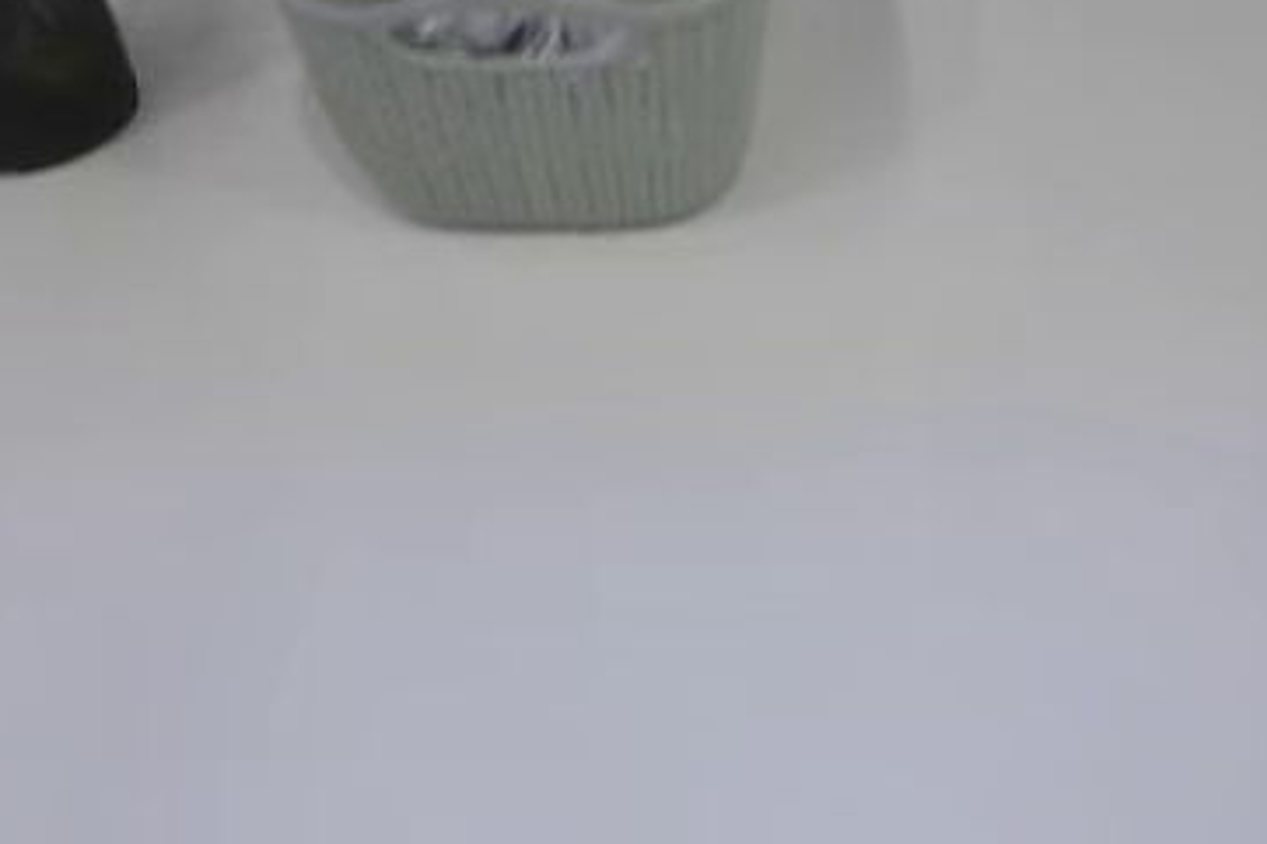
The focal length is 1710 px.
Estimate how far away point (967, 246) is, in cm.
57.3
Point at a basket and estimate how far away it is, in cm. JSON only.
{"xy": [617, 127], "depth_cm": 53.3}
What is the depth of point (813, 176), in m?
0.595
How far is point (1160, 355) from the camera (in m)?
0.542
